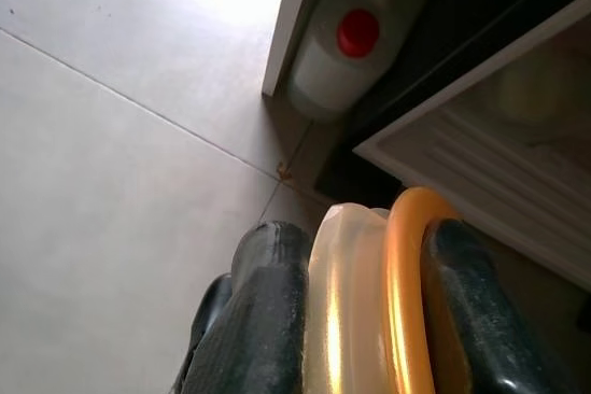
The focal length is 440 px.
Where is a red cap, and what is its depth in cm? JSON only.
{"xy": [359, 28], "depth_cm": 41.4}
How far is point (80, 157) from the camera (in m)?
0.60
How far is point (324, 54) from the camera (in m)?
0.45
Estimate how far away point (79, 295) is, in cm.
59.6
